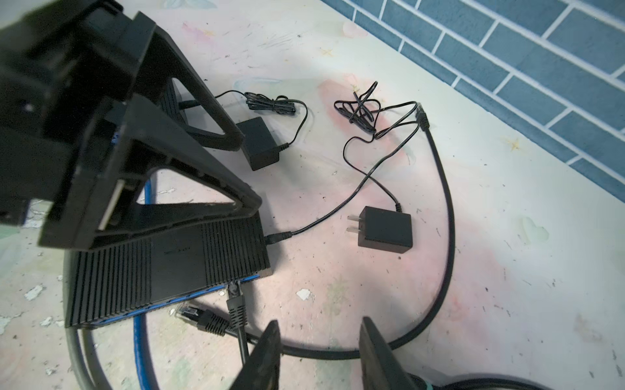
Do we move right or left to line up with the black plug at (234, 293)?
left
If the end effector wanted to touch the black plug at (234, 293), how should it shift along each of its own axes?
6.8cm left, 5.8cm down, 7.2cm forward
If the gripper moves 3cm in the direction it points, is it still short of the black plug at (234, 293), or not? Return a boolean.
true
